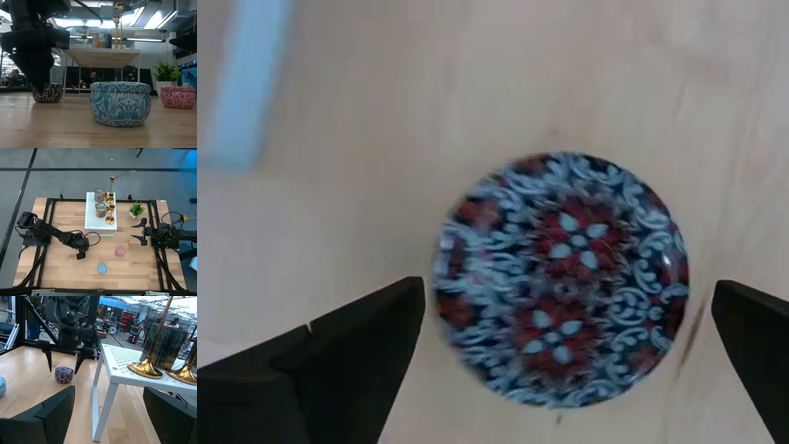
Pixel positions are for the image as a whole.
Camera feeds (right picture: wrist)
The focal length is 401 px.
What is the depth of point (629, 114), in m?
0.136
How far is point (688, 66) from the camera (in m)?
0.137
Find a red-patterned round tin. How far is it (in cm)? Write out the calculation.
Position in the image: (559, 277)
Endpoints: (543, 153), (579, 407)
Span in the image = √((579 − 543)² + (407 − 153)²) = 257 px
Real span ≈ 6.3 cm
Distance = focal length × real span / span in the image = 401 × 6.3 / 257 = 9.8 cm
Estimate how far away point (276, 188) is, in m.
0.135
